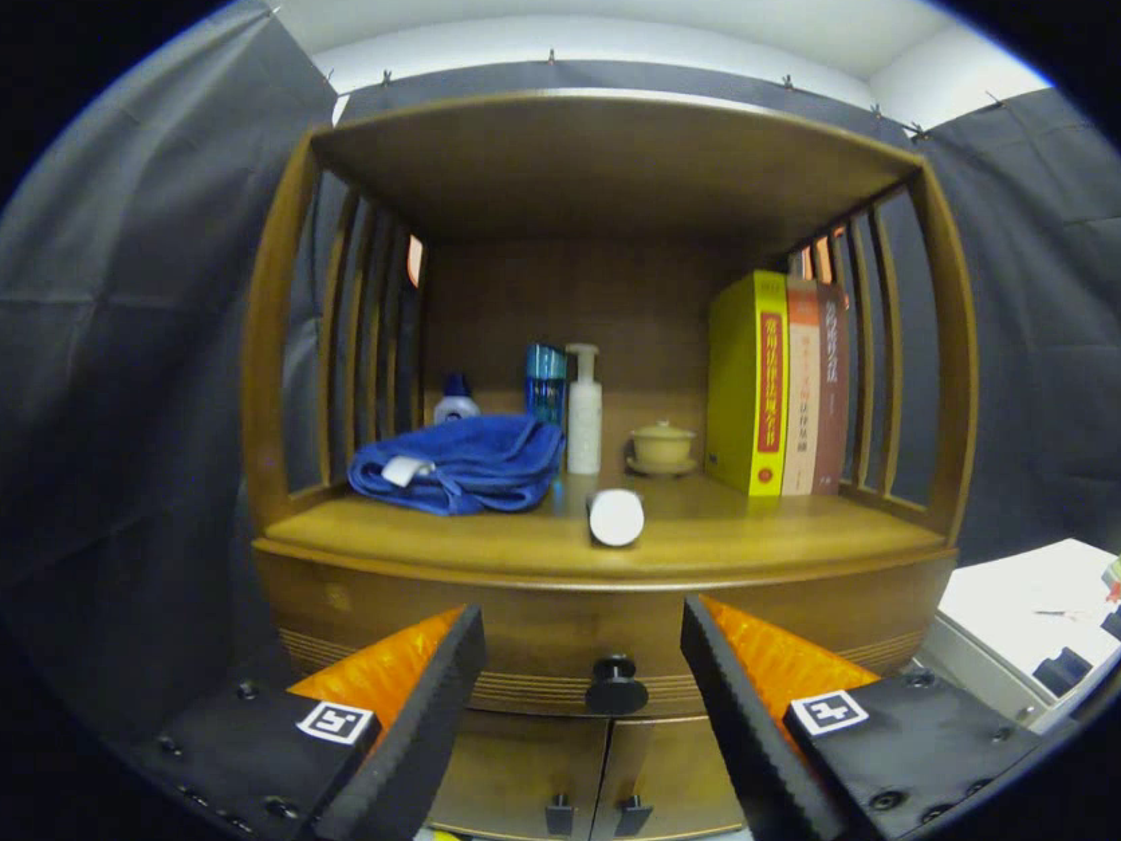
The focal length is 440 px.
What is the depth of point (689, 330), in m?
0.602
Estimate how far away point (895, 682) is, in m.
0.064
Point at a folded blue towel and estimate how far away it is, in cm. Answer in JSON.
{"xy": [460, 463], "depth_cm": 37.8}
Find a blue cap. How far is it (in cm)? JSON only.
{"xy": [456, 385], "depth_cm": 58.6}
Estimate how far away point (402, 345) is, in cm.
53.6
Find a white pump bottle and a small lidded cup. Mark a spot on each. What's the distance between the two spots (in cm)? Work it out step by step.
White pump bottle: at (583, 409), depth ≈ 57.3 cm
Small lidded cup: at (661, 447), depth ≈ 53.9 cm
Difference across the image ≈ 11.1 cm
Depth difference = 57.3 - 53.9 = 3.4 cm
Distance = √(difference across the image² + depth difference²) = √(11.1² + 3.4²) = 11.6 cm
